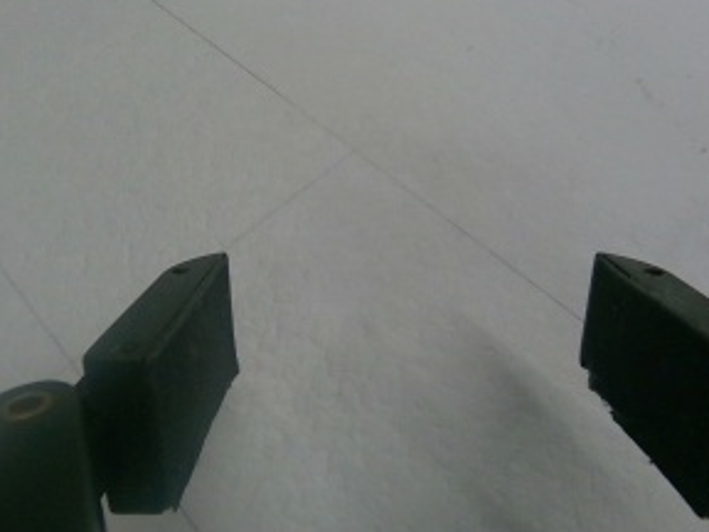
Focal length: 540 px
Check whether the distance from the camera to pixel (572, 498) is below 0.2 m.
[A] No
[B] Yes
[B]
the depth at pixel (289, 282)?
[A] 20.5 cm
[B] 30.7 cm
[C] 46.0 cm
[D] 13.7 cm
[D]
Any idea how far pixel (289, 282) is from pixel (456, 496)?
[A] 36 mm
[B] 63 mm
[B]
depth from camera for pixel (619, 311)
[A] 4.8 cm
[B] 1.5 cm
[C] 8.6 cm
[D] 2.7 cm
[C]
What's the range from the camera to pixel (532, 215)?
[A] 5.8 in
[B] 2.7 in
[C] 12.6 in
[A]
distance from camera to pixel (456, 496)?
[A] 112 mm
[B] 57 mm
[A]
